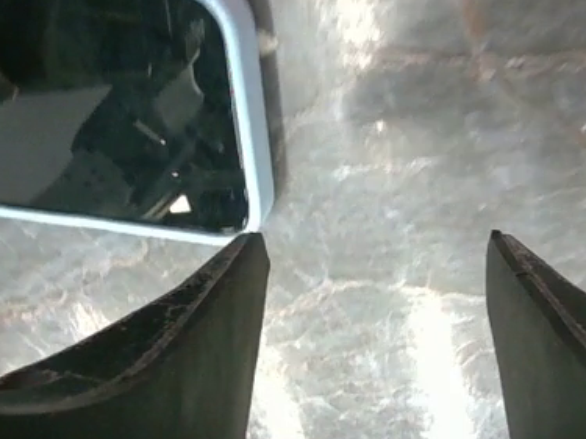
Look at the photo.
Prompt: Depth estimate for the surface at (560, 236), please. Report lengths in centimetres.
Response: Approximately 17.1 centimetres.

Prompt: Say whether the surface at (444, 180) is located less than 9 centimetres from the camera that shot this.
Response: No.

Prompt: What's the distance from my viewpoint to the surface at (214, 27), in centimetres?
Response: Approximately 16.7 centimetres.

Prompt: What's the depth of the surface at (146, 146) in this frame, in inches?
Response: Approximately 7.7 inches.

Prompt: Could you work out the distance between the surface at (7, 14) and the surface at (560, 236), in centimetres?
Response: Approximately 15.9 centimetres.

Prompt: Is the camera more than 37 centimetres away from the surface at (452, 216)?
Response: No.

